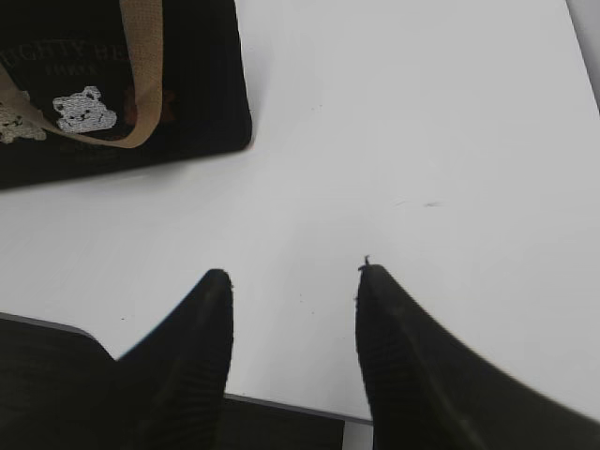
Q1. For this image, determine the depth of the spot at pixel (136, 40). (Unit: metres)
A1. 0.280m

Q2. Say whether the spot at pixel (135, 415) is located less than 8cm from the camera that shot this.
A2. yes

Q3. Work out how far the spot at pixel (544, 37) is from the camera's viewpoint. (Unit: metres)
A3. 0.521m

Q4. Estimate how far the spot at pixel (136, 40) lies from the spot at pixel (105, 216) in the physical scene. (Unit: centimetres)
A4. 14.7cm

